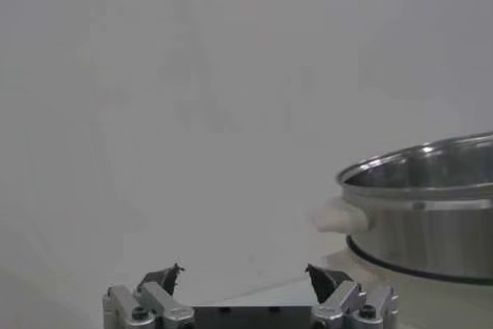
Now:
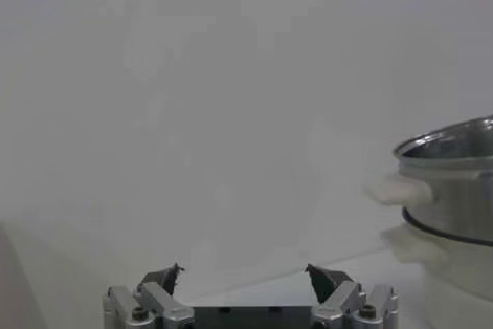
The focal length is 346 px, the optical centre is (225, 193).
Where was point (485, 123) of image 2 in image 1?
[424, 150]
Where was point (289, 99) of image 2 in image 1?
[246, 118]
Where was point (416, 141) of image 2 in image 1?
[360, 167]
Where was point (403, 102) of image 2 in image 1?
[357, 125]
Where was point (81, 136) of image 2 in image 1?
[30, 150]
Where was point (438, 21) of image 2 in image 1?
[389, 49]
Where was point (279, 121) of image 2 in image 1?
[236, 139]
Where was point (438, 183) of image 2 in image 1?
[374, 212]
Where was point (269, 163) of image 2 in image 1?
[226, 182]
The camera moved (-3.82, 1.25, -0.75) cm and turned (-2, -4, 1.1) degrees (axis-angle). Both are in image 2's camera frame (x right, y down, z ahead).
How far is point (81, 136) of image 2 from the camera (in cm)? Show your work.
In image 1: (30, 150)
Lens distortion: small
With the camera's turn undone = (30, 150) rotated by (2, 4, -1.1) degrees = (59, 143)
Parallax in x = 59 - 81 = -22 px
Pixels from centre = 59 - 225 = -166 px
Depth = (focal length * move right - pixels from centre * move ahead) / parallax = (346 * (-3.82) - (-166) * (-0.75)) / (-22) = (-1321.72 - 124.5) / (-22) = -1446.22 / (-22) = 65.7 cm
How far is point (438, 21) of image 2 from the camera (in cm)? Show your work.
In image 1: (389, 49)
Lens distortion: small
With the camera's turn undone = (389, 49) rotated by (2, 4, -1.1) degrees = (419, 25)
Parallax in x = 419 - 438 = -19 px
Pixels from centre = 419 - 225 = 194 px
Depth = (focal length * move right - pixels from centre * move ahead) / parallax = (346 * (-3.82) - 194 * (-0.75)) / (-19) = (-1321.72 - (-145.5)) / (-19) = -1176.22 / (-19) = 61.9 cm
